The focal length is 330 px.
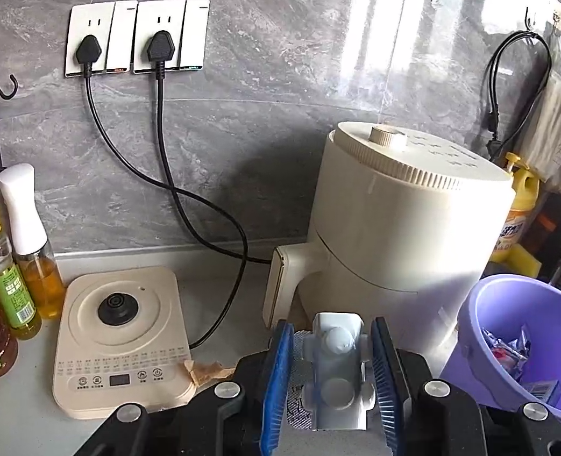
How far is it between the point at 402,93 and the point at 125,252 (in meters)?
0.471

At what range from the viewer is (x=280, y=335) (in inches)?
4.23

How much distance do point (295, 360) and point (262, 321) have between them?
32.6 centimetres

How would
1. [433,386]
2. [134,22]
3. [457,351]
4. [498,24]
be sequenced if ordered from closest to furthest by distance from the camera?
[433,386] → [457,351] → [134,22] → [498,24]

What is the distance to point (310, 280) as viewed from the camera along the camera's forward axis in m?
0.398

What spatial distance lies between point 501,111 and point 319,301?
49.4cm

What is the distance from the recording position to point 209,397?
7.5 cm

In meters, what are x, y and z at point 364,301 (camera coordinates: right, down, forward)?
(0.084, 0.075, 0.322)

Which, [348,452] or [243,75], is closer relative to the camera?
[348,452]

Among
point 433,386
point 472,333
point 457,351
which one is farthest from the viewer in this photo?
point 457,351

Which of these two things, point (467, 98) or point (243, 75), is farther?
point (467, 98)

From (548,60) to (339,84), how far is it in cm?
46.8

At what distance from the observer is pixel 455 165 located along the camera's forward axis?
29.2 centimetres

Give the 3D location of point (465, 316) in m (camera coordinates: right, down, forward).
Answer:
(0.151, 0.073, 0.235)

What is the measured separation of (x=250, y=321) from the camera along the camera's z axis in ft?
1.402

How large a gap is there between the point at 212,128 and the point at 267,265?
0.233m

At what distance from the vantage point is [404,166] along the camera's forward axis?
0.260m

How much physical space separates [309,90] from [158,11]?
0.222 metres

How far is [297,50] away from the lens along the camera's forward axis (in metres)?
0.379

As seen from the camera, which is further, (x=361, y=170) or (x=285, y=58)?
(x=285, y=58)

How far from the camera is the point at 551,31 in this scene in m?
0.420

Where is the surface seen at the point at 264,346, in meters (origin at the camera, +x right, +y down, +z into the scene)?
(-0.023, 0.146, 0.392)

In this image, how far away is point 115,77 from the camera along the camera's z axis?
1.096ft
